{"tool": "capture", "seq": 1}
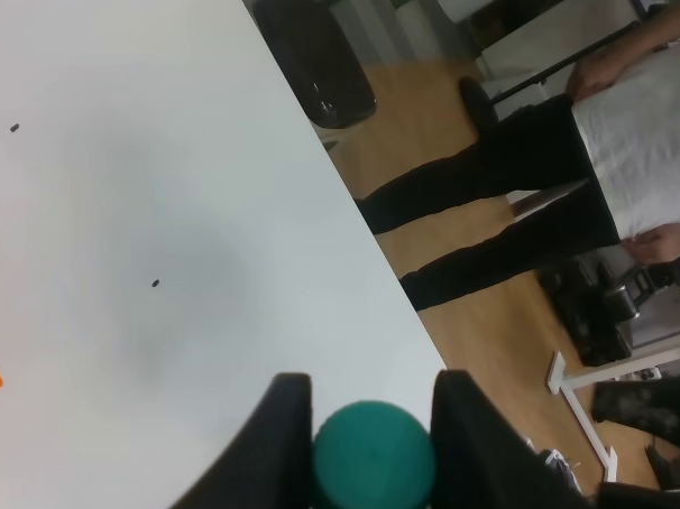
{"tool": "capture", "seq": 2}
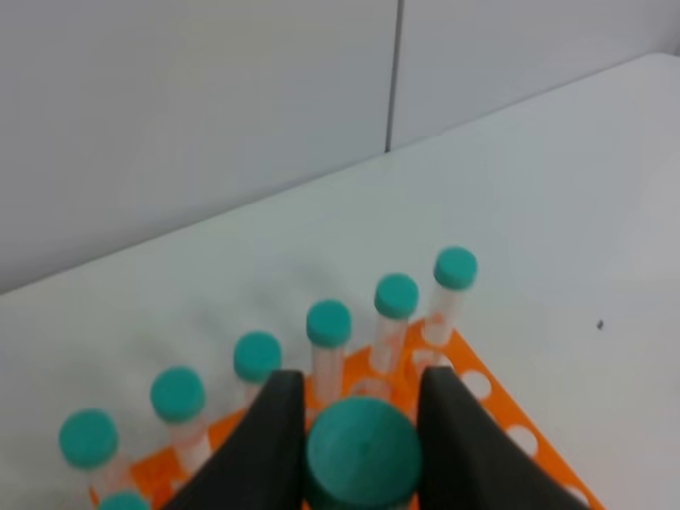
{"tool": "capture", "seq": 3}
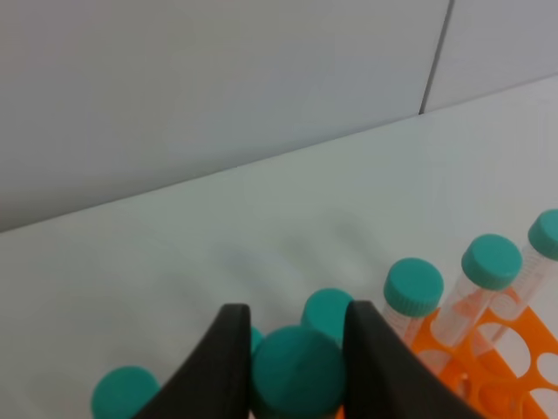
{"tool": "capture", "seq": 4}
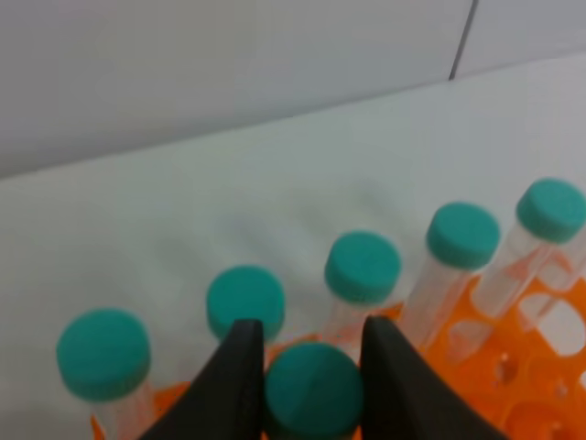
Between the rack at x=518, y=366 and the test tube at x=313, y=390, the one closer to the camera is the test tube.
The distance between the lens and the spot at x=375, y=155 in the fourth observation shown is 0.35 m.
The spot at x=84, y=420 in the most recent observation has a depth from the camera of 0.23 m.
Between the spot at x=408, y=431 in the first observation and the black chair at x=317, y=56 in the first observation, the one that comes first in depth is the spot at x=408, y=431 in the first observation.
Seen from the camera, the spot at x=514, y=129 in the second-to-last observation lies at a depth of 0.44 m.
